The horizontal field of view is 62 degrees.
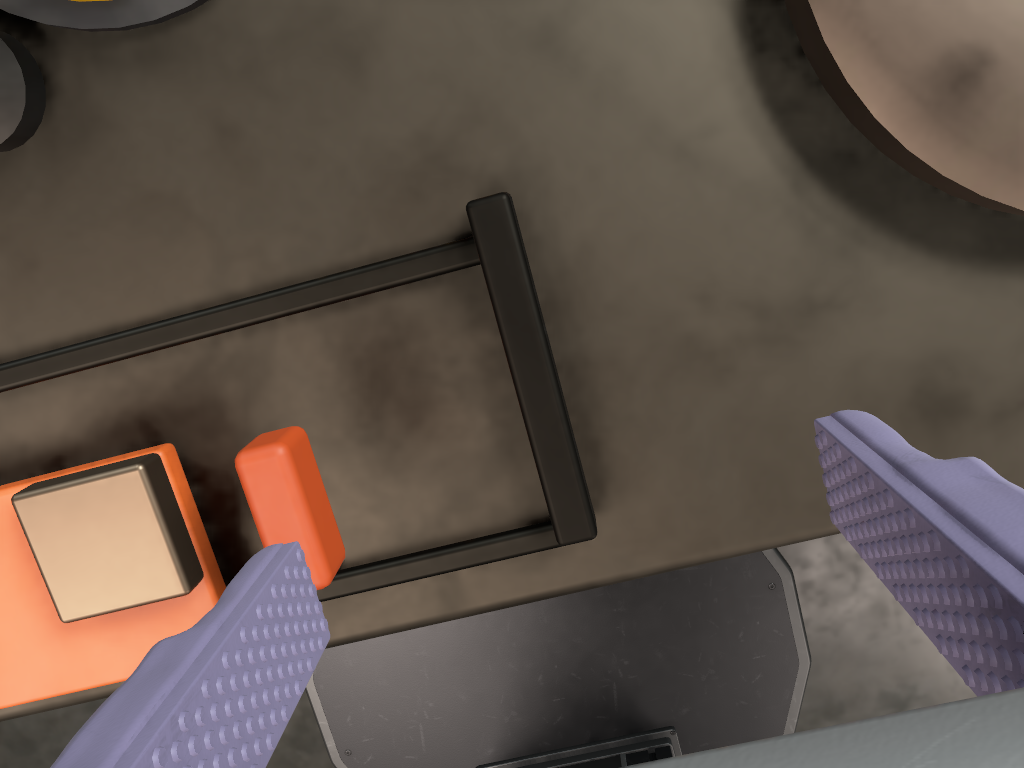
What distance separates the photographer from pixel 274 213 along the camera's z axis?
1.182ft

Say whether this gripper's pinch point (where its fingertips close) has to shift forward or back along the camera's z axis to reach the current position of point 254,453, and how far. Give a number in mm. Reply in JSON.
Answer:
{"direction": "forward", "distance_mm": 129}

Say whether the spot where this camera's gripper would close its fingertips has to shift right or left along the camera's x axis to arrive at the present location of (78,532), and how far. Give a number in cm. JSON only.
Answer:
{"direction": "left", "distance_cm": 18.9}

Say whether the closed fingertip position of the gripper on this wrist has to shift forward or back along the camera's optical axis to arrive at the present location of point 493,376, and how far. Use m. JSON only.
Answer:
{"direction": "forward", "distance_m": 0.189}

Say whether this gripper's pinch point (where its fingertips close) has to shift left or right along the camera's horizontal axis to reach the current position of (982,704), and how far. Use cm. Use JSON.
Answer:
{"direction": "right", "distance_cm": 2.6}

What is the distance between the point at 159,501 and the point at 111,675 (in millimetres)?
98

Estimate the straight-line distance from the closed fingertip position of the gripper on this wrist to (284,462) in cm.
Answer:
15.9

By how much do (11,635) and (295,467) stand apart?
0.591 ft

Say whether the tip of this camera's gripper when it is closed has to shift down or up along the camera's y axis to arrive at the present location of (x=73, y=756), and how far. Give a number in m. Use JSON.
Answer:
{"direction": "down", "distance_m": 0.020}

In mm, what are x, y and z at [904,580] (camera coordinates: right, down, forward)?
(64, 32, 139)

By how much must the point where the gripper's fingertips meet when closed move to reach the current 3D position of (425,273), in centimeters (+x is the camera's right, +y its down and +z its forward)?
(-4.6, -7.7, 17.2)

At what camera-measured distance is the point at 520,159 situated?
0.351 meters

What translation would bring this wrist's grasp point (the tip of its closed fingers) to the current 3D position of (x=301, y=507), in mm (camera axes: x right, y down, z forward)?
(-88, 14, 133)

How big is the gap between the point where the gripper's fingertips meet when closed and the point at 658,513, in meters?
0.209

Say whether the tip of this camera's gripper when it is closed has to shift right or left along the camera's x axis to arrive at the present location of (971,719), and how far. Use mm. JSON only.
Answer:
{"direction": "right", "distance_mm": 25}

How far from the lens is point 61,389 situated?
0.382 metres

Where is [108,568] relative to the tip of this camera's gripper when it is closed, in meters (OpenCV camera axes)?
(-0.178, 0.045, 0.172)

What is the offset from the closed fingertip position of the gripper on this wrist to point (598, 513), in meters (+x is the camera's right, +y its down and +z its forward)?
(0.028, 0.026, 0.201)

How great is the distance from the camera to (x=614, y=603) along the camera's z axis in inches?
38.12

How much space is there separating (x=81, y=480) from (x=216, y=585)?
2.90 inches
